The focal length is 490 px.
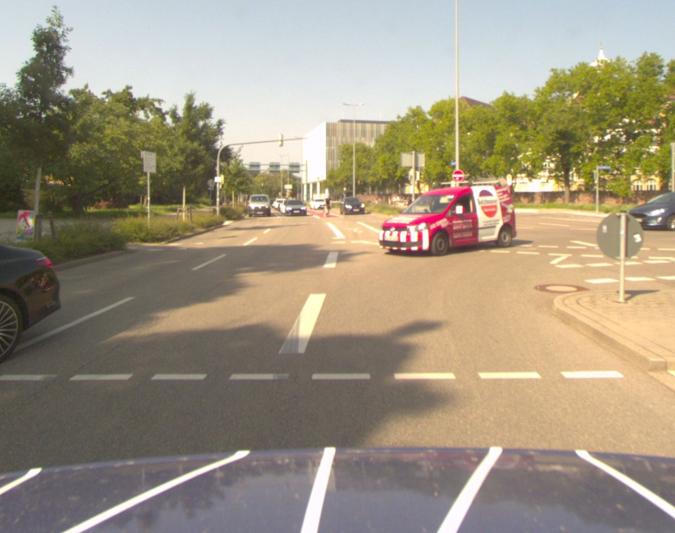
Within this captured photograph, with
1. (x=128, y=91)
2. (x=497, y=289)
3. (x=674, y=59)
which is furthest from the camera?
(x=674, y=59)

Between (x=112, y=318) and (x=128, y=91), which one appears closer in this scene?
(x=112, y=318)

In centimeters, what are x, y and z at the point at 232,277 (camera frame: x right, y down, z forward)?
(-224, 20, 1065)

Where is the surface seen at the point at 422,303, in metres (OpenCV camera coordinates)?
(1.33, 0.54, 7.76)

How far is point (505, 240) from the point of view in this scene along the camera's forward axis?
45.0 ft

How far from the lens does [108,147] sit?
2893cm

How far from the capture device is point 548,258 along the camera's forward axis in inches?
491

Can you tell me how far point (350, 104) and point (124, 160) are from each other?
1257 inches

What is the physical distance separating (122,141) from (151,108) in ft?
72.5

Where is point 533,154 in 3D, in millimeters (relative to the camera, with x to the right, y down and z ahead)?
(25966, -14881, 63756)

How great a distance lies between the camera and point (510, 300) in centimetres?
768

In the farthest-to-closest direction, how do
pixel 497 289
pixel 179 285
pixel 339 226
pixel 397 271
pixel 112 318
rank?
pixel 339 226
pixel 397 271
pixel 179 285
pixel 497 289
pixel 112 318

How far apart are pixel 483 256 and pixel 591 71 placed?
186 ft

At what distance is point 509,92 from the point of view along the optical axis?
218 feet

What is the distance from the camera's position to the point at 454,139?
236 ft

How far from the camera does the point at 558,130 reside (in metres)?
45.6

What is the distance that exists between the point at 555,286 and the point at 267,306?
4969mm

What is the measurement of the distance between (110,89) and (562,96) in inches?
2053

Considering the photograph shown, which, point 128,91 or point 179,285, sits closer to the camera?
point 179,285

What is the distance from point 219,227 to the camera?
27.1 m

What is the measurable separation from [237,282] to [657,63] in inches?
2540

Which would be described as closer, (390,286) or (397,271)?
(390,286)

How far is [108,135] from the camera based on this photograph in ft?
92.5
